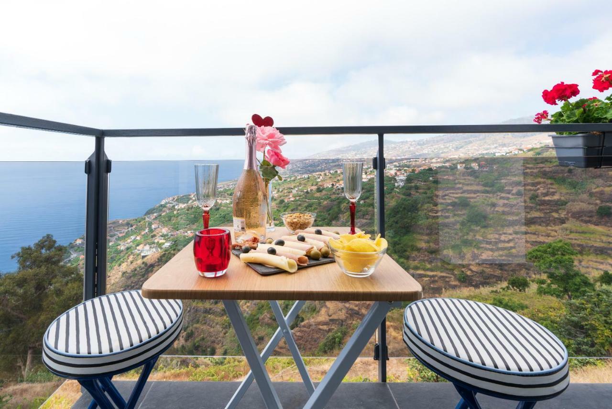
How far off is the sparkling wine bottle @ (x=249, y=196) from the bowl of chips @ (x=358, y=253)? Estimated: 0.403 m.
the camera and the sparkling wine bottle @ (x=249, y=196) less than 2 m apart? yes
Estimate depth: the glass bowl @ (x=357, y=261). 0.703 m.
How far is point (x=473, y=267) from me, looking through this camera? Roughly 1.358 m.
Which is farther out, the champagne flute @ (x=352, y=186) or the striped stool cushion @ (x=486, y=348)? The champagne flute, by depth.
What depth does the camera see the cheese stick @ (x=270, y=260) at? 0.761 m, roughly.
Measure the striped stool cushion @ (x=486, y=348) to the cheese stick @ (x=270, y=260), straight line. The distance is about 0.490 m.
